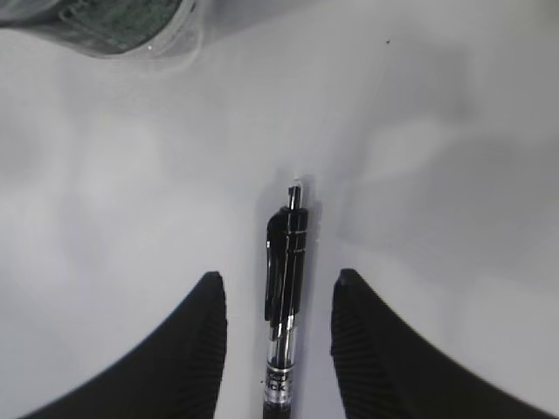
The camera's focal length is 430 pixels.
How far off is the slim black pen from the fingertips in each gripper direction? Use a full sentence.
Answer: The three-part move needed to put the fingertips on the slim black pen is 0.005 m right, 0.040 m down and 0.039 m forward.
